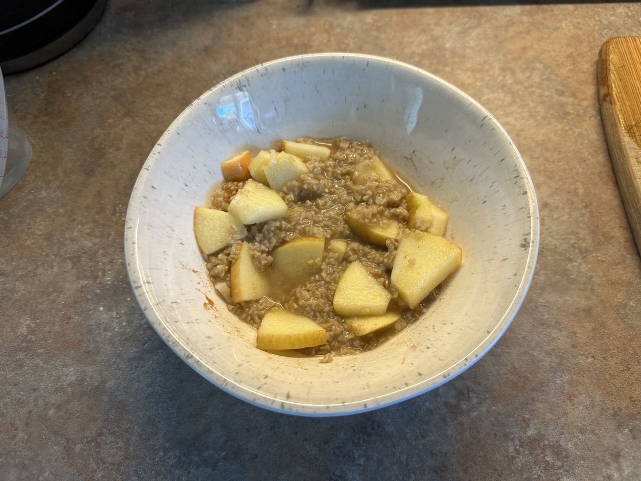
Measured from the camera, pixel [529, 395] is 26 centimeters away.
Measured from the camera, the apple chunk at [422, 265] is 24 centimeters away.
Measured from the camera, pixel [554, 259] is 30 centimeters away.
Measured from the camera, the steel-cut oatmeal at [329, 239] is 27 centimeters away.
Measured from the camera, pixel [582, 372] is 26 centimeters away.
